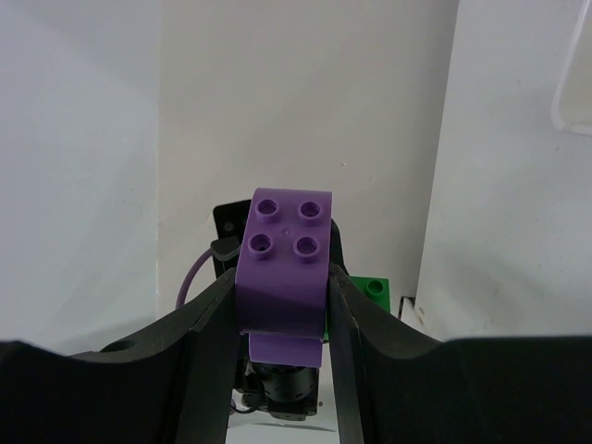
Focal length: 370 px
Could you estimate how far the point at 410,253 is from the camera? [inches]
30.7 inches, roughly.
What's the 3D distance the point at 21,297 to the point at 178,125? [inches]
Approximately 22.8 inches.
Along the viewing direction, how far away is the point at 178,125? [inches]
Maybe 28.5 inches.
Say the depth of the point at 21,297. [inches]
The camera is 34.0 inches from the point at 21,297.
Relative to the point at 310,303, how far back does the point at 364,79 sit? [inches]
22.8 inches behind.
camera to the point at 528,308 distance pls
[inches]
14.0 inches, roughly.
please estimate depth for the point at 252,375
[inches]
I'd say 13.1 inches.
